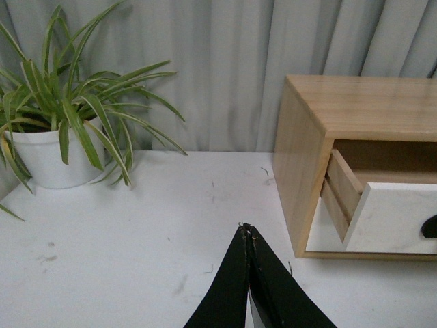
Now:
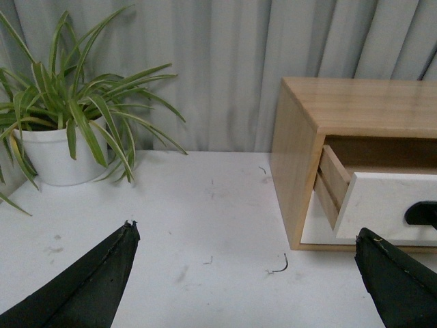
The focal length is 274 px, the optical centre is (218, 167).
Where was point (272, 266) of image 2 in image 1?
hidden
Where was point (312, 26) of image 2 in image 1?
[317, 21]
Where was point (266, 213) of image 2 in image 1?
[269, 217]
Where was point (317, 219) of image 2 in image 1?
[324, 227]
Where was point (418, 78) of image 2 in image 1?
[428, 76]
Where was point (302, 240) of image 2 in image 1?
[308, 248]
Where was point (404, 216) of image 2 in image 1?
[421, 229]
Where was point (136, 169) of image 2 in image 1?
[134, 171]
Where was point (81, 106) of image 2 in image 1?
[75, 106]
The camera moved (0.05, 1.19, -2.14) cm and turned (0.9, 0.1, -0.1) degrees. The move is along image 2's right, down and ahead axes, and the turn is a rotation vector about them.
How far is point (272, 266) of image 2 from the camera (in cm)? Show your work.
Match in image 1: hidden, so can't triangulate
Depth ≈ 40.3 cm
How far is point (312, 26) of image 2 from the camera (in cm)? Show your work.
Match in image 1: (317, 21)
Lens distortion: small
With the camera's turn undone = (317, 21) rotated by (-0.9, -0.1, 0.1) degrees = (316, 27)
Disparity in x = 316 − 312 = 4 px, too small to triangulate
Depth ≈ 53.3 cm
